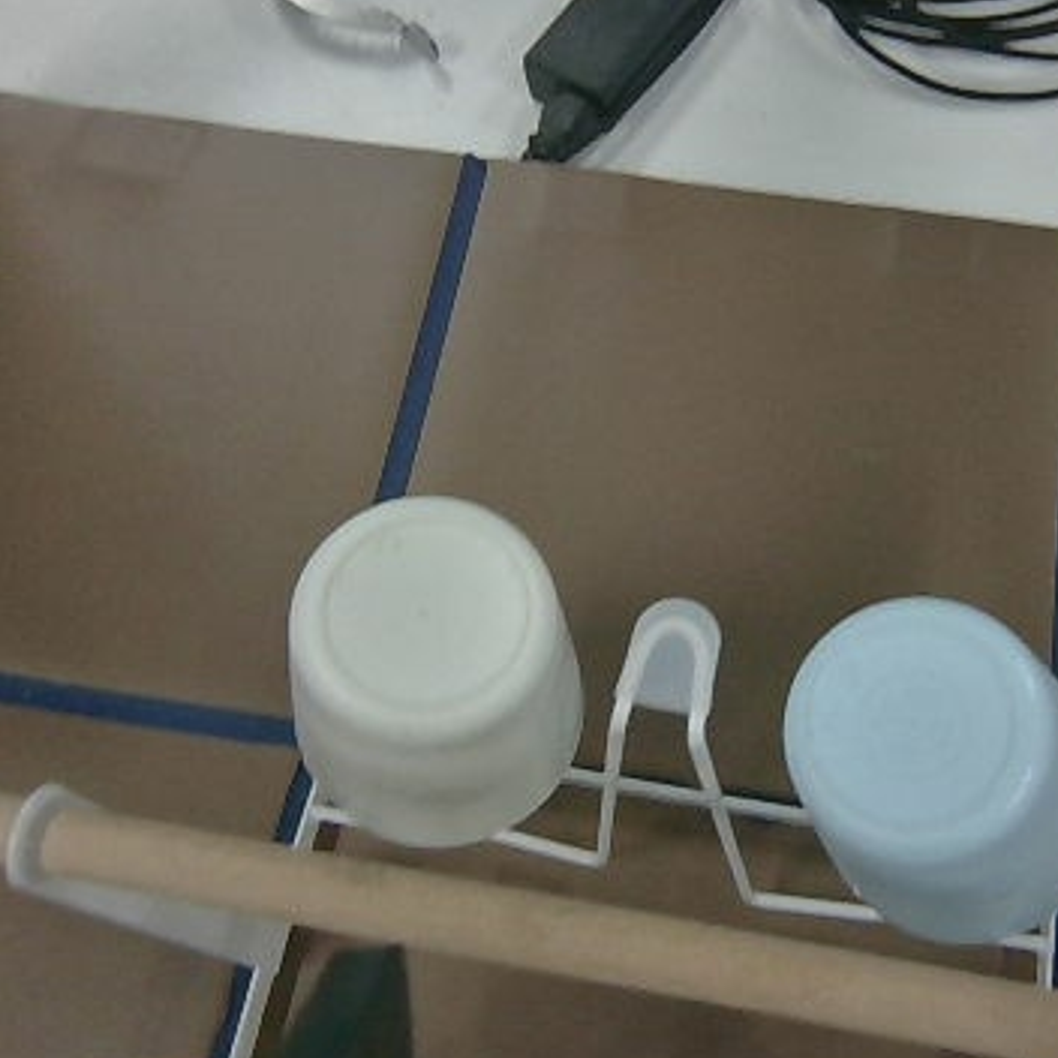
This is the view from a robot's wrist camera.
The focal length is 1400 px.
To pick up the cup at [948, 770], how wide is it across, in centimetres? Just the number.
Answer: 8.0
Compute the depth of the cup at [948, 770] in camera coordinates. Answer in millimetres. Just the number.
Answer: 292
